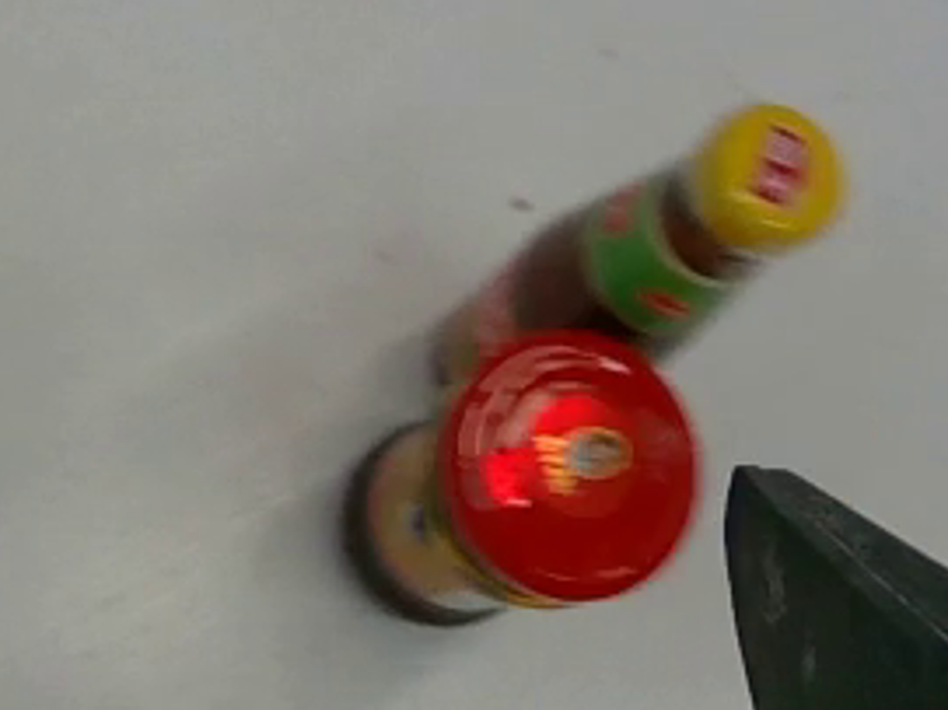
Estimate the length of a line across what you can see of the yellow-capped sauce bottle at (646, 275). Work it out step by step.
Physical size ≈ 4.0 cm
Edge pixels: (602, 202), (685, 339)
Size in pixels = √((685 - 602)² + (339 - 202)²) = 160 px
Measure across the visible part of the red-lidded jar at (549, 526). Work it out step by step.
Physical size ≈ 5.7 cm
Edge pixels: (451, 401), (604, 596)
Size in pixels = √((604 - 451)² + (596 - 401)²) = 248 px
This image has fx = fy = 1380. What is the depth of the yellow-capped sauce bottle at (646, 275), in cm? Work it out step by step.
Depth = focal length × physical size / size in pixels = 1380 × 4.0 / 160 = 34.5 cm
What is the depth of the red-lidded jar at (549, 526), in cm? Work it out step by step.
Depth = focal length × physical size / size in pixels = 1380 × 5.7 / 248 = 31.7 cm
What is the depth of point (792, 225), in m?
0.287
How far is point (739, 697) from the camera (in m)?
0.465
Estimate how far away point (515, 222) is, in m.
0.486
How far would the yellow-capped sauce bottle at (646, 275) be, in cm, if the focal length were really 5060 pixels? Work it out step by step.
Depth = focal length × physical size / size in pixels = 5060 × 4.0 / 160 = 126.5 cm
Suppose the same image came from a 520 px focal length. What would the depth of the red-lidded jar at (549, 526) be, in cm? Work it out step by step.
Depth = focal length × physical size / size in pixels = 520 × 5.7 / 248 = 12.0 cm
